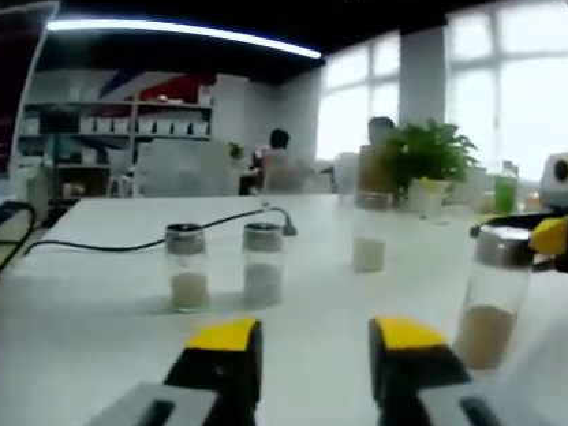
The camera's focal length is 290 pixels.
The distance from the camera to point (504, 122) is 6 ft.
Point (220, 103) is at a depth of 16 ft.
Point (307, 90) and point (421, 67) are 8 ft apart.
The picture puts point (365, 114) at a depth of 11 ft.
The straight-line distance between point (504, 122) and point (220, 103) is 15 ft.
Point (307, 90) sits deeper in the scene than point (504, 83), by 9 ft.
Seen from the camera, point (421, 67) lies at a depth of 9 ft.
